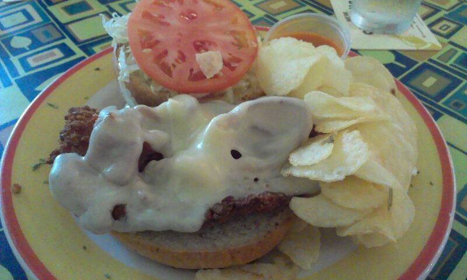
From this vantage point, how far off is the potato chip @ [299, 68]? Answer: About 14.5 inches.
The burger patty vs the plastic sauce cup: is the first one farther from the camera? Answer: No.
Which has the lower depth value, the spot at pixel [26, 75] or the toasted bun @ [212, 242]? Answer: The toasted bun @ [212, 242].
